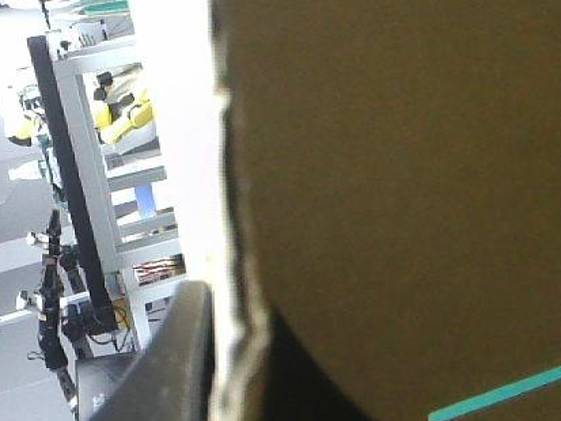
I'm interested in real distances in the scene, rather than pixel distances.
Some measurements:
A straight line from the point at (97, 166) to the point at (46, 105) would be 0.25m long.
The distance between the lens and the point at (97, 166) is 1.92m.
Between the point at (3, 321) and the point at (6, 101), the nearer to the camera turns out to be the point at (3, 321).
The estimated depth of the point at (46, 105) from the camera is 1.74m.
Along the camera's viewing axis, the point at (83, 345) is 2.13m out.
